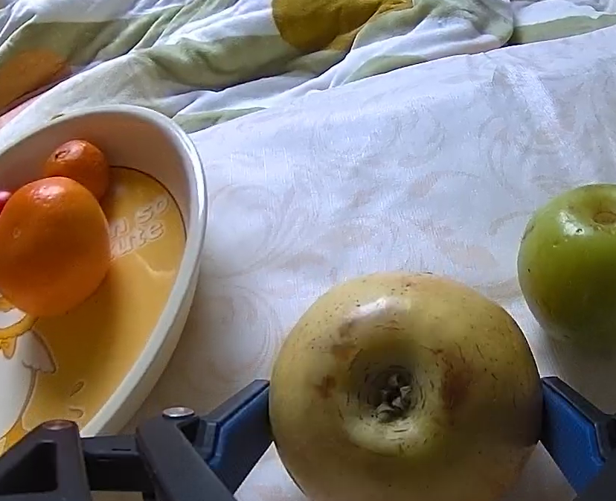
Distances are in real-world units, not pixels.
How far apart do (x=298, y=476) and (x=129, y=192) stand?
172 millimetres

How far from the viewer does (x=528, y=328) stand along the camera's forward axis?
169 millimetres

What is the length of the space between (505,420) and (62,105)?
0.643 metres

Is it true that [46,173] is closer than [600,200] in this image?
No

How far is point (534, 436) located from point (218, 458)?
2.82 inches

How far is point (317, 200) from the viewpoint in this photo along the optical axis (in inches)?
8.91

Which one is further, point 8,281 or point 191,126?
point 191,126

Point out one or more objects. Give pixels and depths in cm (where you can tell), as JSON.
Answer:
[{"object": "small mandarin", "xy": [77, 167]}, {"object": "green apple", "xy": [600, 260], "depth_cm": 13.3}, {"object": "yellow apple", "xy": [403, 401], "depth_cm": 11.5}, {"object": "pale patterned cloth", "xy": [406, 160], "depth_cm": 22.5}, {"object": "white oval dish", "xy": [183, 218]}]

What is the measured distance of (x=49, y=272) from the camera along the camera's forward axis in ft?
0.646

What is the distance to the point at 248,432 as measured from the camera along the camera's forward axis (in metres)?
0.124

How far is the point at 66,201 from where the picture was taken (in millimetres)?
204

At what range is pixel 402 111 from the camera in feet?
0.799

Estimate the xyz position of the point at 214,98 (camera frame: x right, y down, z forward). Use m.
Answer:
(-0.108, -0.168, 0.600)

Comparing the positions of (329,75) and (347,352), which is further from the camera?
(329,75)

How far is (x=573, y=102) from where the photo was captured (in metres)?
0.221

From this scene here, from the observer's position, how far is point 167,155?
23.3cm

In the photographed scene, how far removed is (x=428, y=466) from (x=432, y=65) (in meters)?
0.224

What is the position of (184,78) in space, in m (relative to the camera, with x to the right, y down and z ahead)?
(-0.148, -0.196, 0.612)
